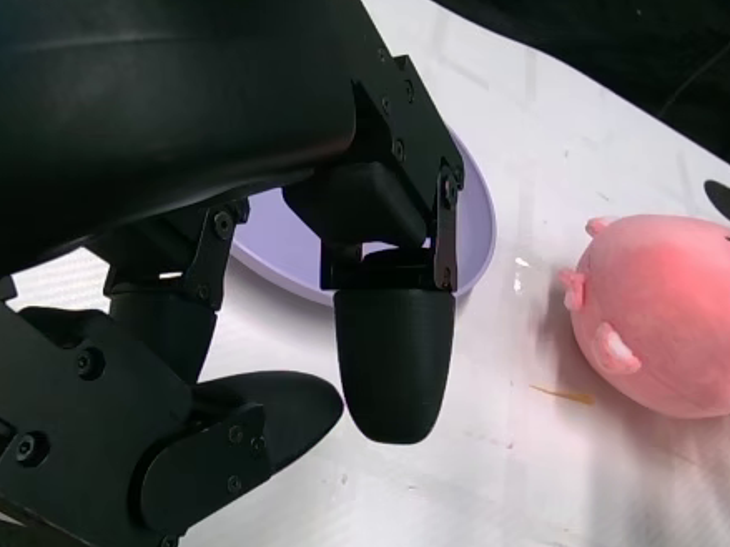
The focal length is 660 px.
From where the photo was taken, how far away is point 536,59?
23.94 inches

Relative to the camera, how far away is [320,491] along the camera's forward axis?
0.872ft

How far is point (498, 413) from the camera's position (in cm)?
33.7

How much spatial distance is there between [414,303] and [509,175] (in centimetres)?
35.9

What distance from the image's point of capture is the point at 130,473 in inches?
3.63

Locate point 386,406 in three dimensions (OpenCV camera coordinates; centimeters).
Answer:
(0.5, 2.9, 14.0)

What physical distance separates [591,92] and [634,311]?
1.144 ft

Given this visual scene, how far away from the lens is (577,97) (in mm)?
602

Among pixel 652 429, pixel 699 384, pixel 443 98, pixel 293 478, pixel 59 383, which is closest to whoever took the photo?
pixel 59 383

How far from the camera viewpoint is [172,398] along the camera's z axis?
10.0cm

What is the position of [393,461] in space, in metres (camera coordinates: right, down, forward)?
(0.013, 0.084, 0.290)

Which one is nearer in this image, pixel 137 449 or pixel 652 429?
pixel 137 449

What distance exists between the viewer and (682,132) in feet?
3.210

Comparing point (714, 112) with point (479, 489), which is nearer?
point (479, 489)

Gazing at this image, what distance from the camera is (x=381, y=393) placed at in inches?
5.50

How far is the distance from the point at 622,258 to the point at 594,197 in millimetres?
175

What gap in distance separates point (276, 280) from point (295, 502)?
0.323 feet

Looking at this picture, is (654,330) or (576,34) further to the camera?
(576,34)

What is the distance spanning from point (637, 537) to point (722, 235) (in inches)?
6.56

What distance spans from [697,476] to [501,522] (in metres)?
0.156

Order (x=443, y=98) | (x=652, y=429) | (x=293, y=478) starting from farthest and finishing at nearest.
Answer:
(x=443, y=98) > (x=652, y=429) > (x=293, y=478)

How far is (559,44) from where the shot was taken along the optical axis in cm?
96.2

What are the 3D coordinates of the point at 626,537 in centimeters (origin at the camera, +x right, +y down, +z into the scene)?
(13.3, 13.5, 32.6)
